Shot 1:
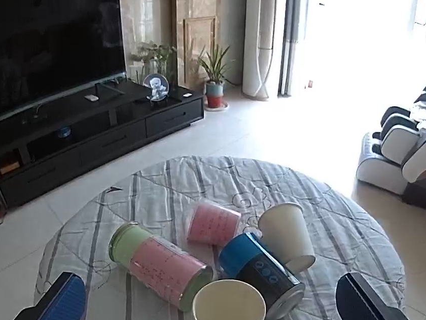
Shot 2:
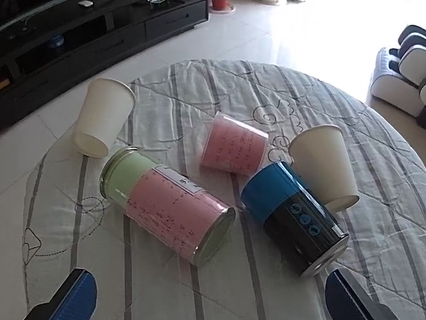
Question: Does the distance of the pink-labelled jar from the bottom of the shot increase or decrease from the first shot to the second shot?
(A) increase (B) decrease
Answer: (A) increase

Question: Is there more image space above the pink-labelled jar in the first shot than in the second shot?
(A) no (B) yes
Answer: (B) yes

